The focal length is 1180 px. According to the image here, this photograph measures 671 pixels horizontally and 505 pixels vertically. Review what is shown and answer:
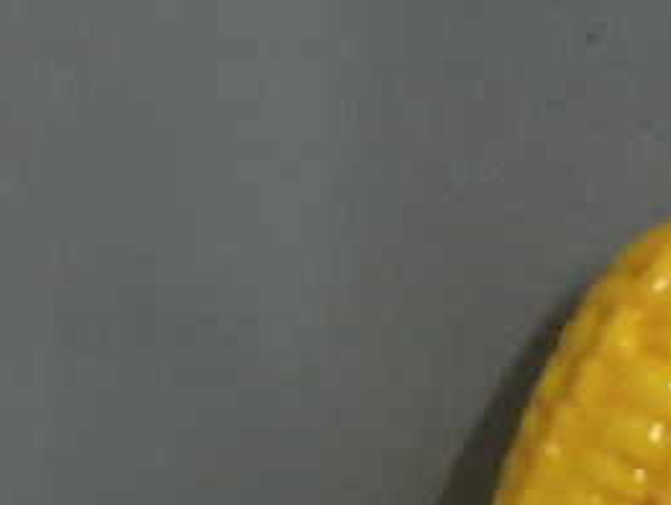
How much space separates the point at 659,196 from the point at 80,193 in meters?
0.073

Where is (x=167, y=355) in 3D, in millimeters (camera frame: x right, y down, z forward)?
(-21, 13, 157)

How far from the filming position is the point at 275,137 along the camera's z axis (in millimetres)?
150

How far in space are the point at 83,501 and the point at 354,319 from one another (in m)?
0.044

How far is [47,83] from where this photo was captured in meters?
0.154

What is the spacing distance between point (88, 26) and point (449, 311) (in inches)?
2.21

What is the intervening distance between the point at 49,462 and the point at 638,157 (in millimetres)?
87

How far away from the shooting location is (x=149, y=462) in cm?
16.0

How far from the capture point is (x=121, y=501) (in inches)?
6.38

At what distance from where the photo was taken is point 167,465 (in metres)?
0.160

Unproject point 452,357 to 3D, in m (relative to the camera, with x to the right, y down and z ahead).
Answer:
(0.015, 0.013, 0.151)

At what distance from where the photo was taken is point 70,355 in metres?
0.160

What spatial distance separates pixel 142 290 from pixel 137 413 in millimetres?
16

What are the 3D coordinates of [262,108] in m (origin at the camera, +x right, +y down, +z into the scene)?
(-0.009, -0.018, 0.150)

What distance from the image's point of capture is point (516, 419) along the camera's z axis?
151 mm

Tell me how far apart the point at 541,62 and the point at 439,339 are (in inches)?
1.46

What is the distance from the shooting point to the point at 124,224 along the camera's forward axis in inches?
6.12

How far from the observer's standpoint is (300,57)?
14.8 centimetres
